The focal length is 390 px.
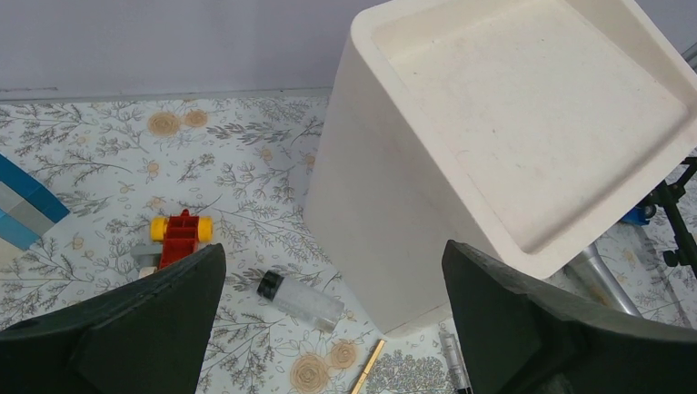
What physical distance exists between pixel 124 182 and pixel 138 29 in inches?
6.93

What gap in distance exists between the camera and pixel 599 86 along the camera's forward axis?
0.323 metres

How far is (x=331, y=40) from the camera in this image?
1.695 feet

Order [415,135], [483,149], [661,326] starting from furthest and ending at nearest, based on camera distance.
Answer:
[483,149] → [415,135] → [661,326]

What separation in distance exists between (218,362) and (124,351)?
34.9 cm

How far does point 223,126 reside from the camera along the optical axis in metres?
0.516

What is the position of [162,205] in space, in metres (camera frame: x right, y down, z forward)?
(-0.219, 0.010, 0.450)

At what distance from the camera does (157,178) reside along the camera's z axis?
46.5 centimetres

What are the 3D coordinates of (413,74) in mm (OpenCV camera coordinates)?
(46, -88, 285)

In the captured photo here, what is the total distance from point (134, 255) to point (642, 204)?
658mm

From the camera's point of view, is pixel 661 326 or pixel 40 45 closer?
pixel 661 326

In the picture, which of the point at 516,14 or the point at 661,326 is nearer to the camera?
the point at 661,326

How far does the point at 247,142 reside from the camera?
0.513m

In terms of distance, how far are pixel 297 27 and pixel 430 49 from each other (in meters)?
0.245

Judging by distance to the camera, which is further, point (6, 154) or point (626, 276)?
point (626, 276)

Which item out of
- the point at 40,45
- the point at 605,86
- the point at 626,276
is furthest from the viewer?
the point at 626,276

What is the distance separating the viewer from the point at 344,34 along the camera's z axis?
1.684ft

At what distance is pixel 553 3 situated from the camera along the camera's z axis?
35.8cm

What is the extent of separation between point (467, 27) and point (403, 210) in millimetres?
165

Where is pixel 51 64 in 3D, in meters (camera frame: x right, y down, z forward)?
(-0.355, -0.158, 0.454)

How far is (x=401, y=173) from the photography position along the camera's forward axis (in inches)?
10.23

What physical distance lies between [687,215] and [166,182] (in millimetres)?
758

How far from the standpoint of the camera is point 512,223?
0.244 meters
